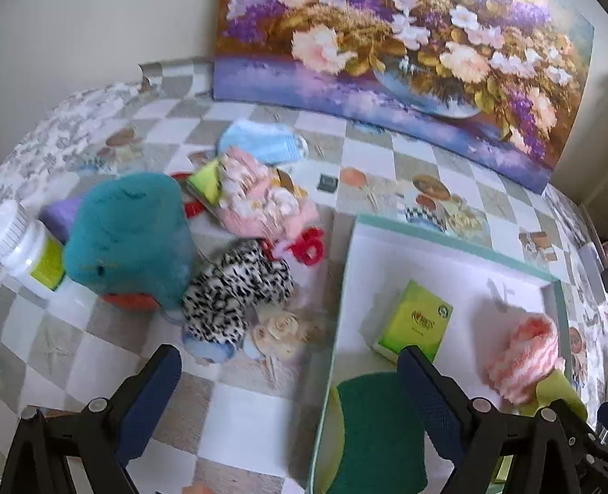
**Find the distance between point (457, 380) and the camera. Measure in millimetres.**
193 millimetres

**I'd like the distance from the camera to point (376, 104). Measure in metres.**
0.348 metres

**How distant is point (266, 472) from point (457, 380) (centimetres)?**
17.6 centimetres

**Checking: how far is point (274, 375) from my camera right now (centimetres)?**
18.8 centimetres

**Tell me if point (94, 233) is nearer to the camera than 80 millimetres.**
no

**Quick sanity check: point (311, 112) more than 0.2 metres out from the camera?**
yes

